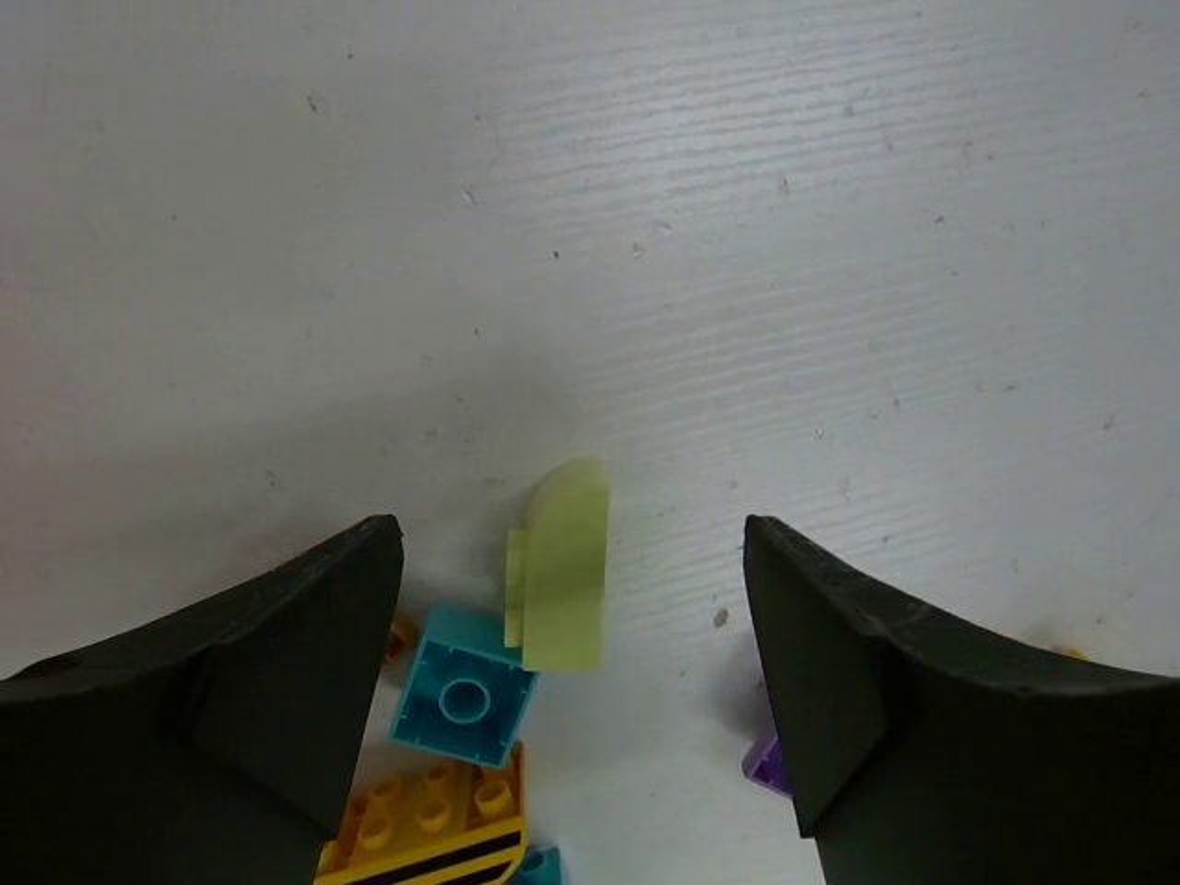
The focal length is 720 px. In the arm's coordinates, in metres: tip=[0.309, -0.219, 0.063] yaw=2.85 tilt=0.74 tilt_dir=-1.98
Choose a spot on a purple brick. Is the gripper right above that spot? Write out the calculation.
Purple brick: at (764, 766)
Where the gripper would land: (561, 508)
Error right in the picture ≈ 0.055 m
Error up in the picture ≈ -0.079 m
Picture right, in the arm's axes = (cos(yaw), sin(yaw)) = (cos(2.85), sin(2.85)) = (-0.958, 0.287)
Picture up, in the arm's axes = (-sin(yaw), cos(yaw)) = (-0.287, -0.958)
Move = error right × picture right + error up × picture up = 0.055 × (-0.958, 0.287) + (-0.079) × (-0.287, -0.958) = (-0.030, 0.091) m
Goal = tip + move = (0.309, -0.219) + (-0.030, 0.091) = (0.279, -0.128) m
Length of the move = √((-0.030)² + 0.091²) = 0.096 m
Lined up (within 0.02 m)? 0.096 ≥ 0.02, so no
